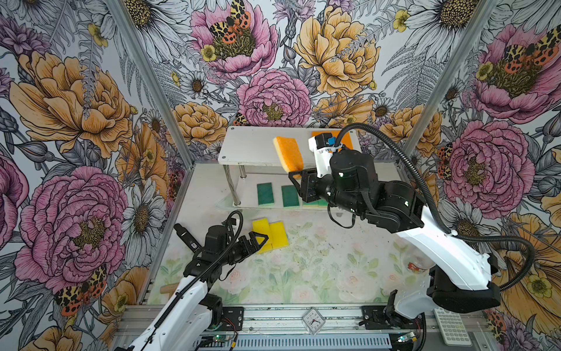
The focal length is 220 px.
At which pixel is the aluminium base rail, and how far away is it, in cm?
(266, 328), 74.4 cm
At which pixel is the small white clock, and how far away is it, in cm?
(312, 320), 73.6 cm
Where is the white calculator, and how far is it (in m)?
(450, 330), 0.717 m
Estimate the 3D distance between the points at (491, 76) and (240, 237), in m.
0.987
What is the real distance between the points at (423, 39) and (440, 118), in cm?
33.6
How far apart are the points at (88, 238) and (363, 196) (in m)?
0.752
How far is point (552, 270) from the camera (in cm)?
56.6
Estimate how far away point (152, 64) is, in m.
0.889
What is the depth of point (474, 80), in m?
0.806
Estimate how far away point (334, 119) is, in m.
1.087
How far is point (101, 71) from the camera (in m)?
0.681
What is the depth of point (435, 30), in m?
0.814
